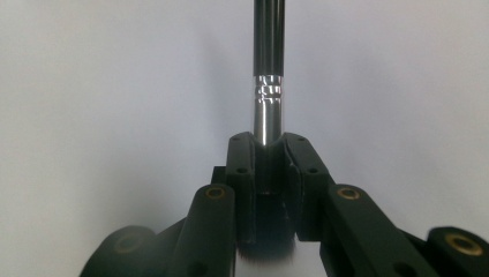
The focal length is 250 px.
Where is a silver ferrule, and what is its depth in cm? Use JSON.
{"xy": [266, 129], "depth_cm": 9.2}
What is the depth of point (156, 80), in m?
0.181
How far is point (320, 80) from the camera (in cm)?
18.1
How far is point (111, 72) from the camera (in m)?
0.183
